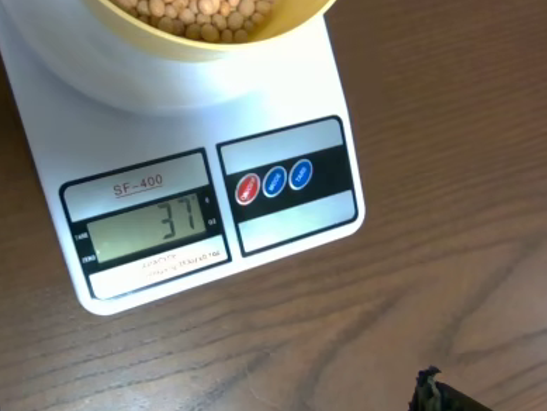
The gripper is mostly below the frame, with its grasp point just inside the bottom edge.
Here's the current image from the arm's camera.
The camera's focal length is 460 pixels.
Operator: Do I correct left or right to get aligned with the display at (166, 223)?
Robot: Going by the photo, left.
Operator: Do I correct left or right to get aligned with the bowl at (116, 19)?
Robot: Going by the photo, left.
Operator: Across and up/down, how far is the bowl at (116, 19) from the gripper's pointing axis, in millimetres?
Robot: Shift 28 mm to the left and 74 mm up.
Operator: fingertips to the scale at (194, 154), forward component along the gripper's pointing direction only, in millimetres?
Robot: About 136 mm.
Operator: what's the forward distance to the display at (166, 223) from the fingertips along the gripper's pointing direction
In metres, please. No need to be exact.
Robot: Still 0.12 m.
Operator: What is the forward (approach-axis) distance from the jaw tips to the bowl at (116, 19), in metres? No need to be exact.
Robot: Approximately 0.09 m.
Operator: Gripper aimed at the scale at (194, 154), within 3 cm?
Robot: yes
